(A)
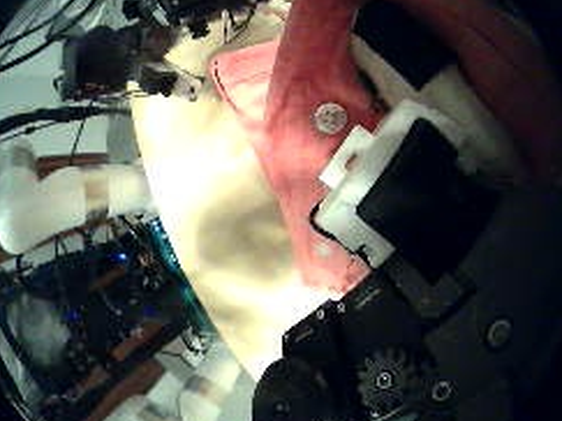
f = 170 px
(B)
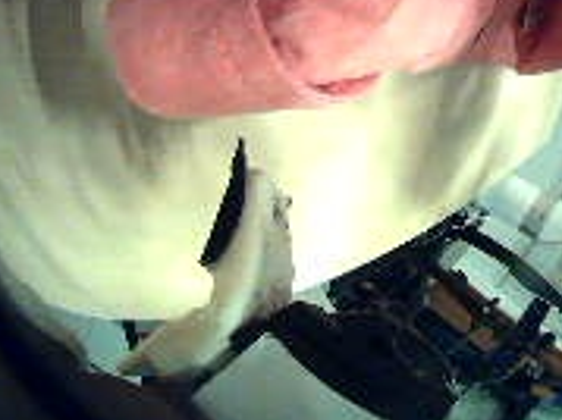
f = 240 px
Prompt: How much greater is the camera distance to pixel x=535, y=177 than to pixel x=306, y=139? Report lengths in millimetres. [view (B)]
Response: 662

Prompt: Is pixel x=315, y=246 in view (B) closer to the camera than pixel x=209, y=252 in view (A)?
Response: yes

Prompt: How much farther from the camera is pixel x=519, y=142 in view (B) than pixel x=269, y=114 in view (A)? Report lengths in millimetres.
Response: 102

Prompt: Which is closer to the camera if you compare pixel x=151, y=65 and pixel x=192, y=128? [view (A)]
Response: pixel x=151, y=65

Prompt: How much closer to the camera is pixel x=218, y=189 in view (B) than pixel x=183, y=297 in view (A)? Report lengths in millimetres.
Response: 236

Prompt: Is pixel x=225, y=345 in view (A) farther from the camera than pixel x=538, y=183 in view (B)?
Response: no

